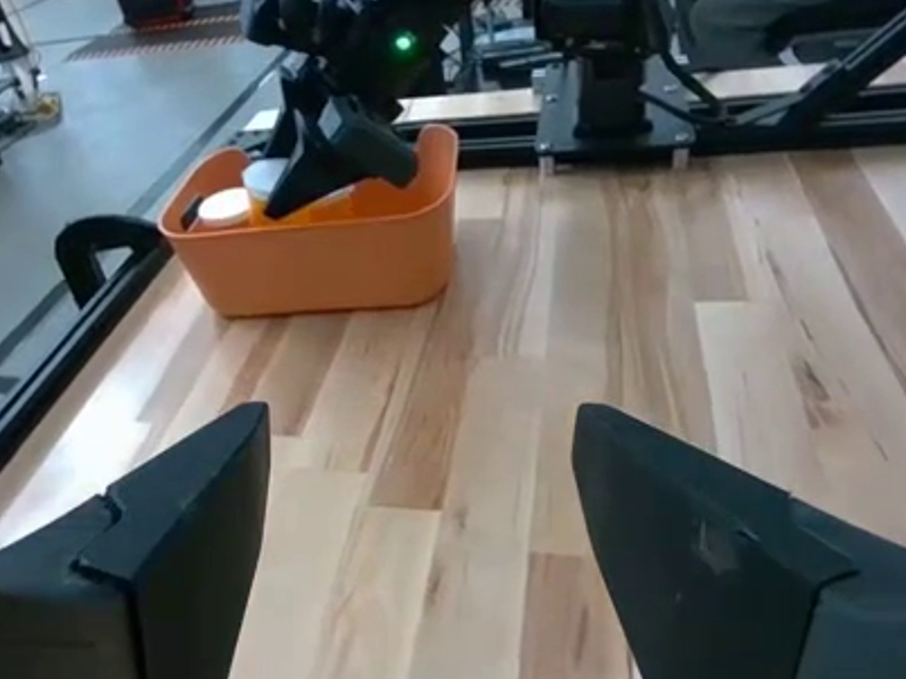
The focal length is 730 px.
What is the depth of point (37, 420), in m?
0.47
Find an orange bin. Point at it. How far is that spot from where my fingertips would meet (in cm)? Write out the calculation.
Where the fingertips would meet: pixel (437, 441), depth ≈ 11.0 cm
Orange bin: pixel (372, 260), depth ≈ 46.8 cm
Forward = object depth - fingertip depth = 46.8 - 11.0 = 35.8 cm
Right of the fingertips ≈ -0.8 cm
Down from the fingertips ≈ -5.3 cm
Straight-line distance = √(forward² + right² + down²) = √(35.8² + (-0.8)² + (-5.3)²) = 36.2 cm
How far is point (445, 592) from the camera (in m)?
0.32
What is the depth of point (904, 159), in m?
0.53
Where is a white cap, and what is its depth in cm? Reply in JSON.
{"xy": [221, 213], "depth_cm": 51.8}
